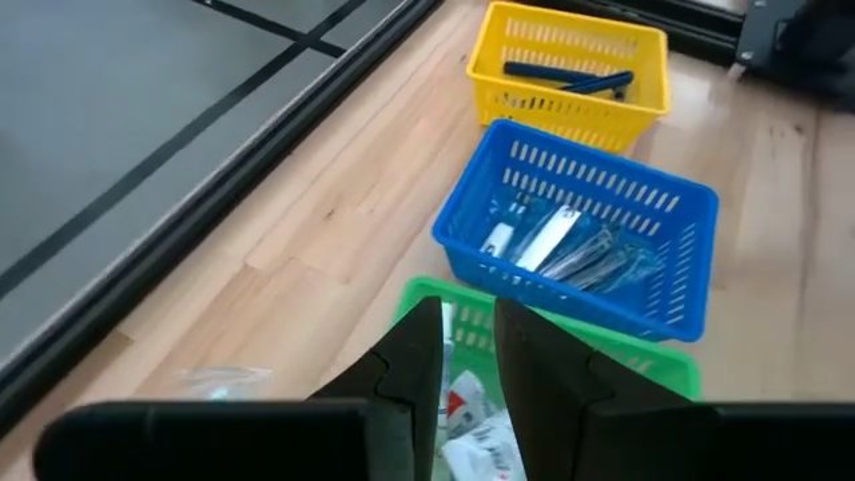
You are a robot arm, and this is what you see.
When the blue basket at [663, 206] and the yellow basket at [529, 34] are compared, the object closer to the robot's fingertips is the blue basket.
Toward the green basket at [665, 366], the blue basket at [663, 206] must move in the image in this vertical direction: down.
The green basket at [665, 366] is placed, relative to the yellow basket at [529, 34], to the right in this shot.
